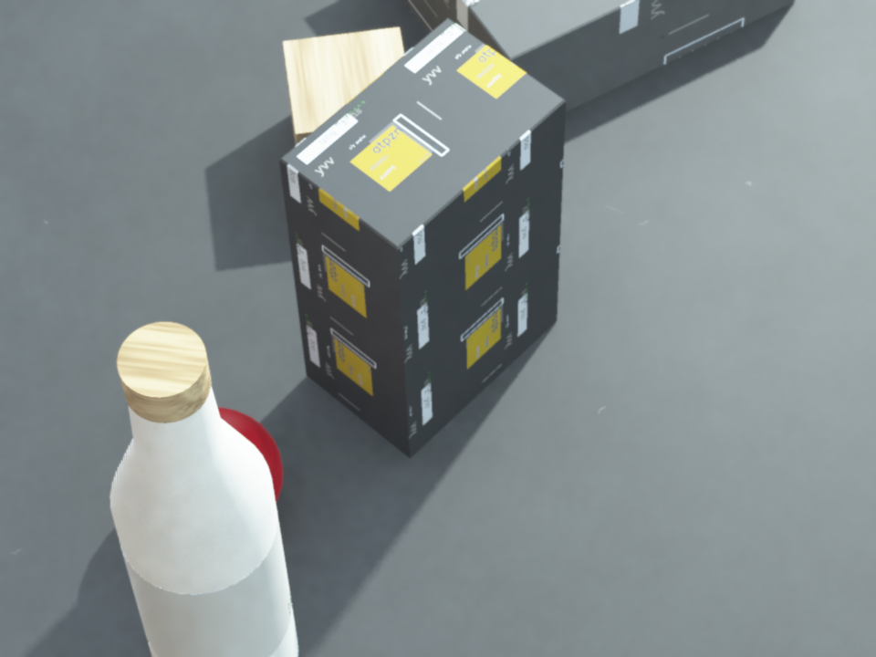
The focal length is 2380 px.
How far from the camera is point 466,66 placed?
955mm

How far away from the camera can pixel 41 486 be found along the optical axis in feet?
3.409

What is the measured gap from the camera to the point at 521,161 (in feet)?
3.105

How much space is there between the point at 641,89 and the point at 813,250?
4.80 inches

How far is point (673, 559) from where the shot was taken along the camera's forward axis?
39.90 inches

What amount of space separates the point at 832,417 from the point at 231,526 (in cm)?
31.6

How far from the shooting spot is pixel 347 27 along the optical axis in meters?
1.177

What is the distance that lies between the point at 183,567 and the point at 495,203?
0.656 feet

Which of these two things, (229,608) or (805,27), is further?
(805,27)

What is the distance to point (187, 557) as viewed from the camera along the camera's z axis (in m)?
0.859

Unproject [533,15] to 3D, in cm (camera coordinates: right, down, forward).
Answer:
(4.4, -14.5, 110.0)

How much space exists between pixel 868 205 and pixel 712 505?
0.179m

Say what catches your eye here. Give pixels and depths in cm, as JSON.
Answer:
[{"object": "bottle", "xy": [196, 511], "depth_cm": 84.7}]

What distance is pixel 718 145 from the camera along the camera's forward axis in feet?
3.718

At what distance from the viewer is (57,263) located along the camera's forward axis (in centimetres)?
110.4

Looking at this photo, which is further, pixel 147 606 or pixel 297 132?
pixel 297 132

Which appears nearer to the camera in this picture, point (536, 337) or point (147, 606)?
point (147, 606)

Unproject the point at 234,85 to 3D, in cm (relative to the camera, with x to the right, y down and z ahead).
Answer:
(-9.9, -11.9, 115.9)
